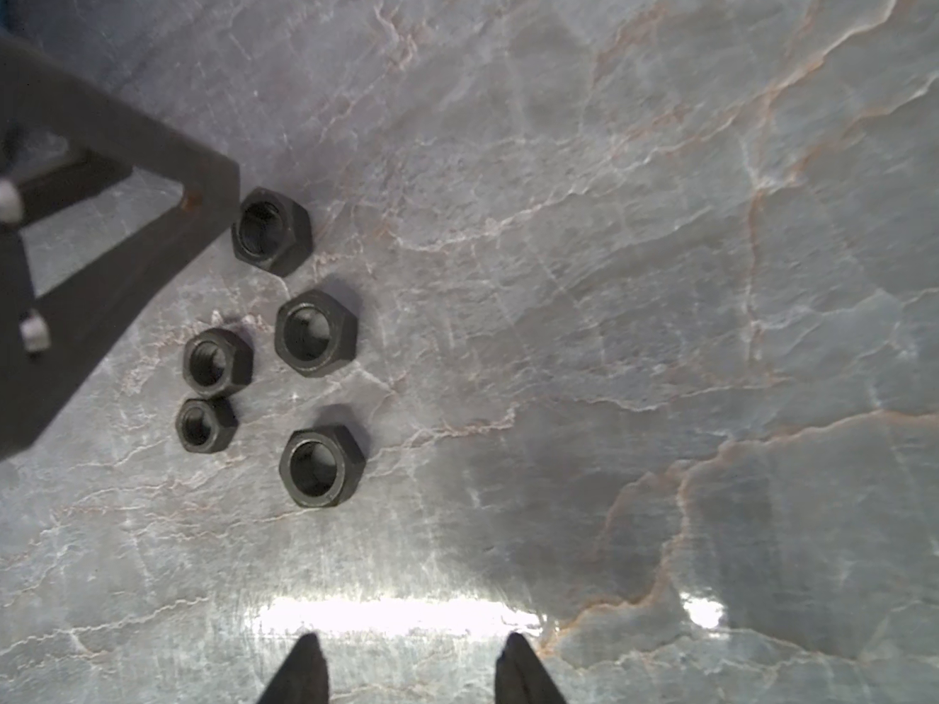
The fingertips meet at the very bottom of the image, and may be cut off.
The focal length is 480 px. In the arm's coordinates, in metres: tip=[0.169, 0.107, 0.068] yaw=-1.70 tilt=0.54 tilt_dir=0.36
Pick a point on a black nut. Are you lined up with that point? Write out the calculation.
Black nut: pixel (320, 460)
Where the gripper would land: (455, 570)
Offset right in the image ≈ -0.045 m
Offset up in the image ≈ 0.031 m
Image right, in the arm's axes = (cos(yaw), sin(yaw)) = (cos(-1.70), sin(-1.70)) = (-0.129, -0.992)
Image up, in the arm's axes = (-sin(yaw), cos(yaw)) = (0.992, -0.129)
Move = offset right · image right + offset up · image up = -0.045 · (-0.129, -0.992) + 0.031 · (0.992, -0.129) = (0.037, 0.041) m
Goal = tip + move = (0.169, 0.107) + (0.037, 0.041) = (0.206, 0.148) m
Distance to move = √(0.037² + 0.041²) = 0.055 m
Lined up (within 0.02 m)? 0.055 ≥ 0.02, so no
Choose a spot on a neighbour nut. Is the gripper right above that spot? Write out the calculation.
Neighbour nut: pixel (207, 421)
Where the gripper would land: (455, 570)
Offset right in the image ≈ -0.091 m
Offset up in the image ≈ 0.043 m
Image right, in the arm's axes = (cos(yaw), sin(yaw)) = (cos(-1.70), sin(-1.70)) = (-0.129, -0.992)
Image up, in the arm's axes = (-sin(yaw), cos(yaw)) = (0.992, -0.129)
Move = offset right · image right + offset up · image up = -0.091 · (-0.129, -0.992) + 0.043 · (0.992, -0.129) = (0.054, 0.085) m
Goal = tip + move = (0.169, 0.107) + (0.054, 0.085) = (0.223, 0.192) m
Distance to move = √(0.054² + 0.085²) = 0.101 m
Lined up (within 0.02 m)? 0.101 ≥ 0.02, so no
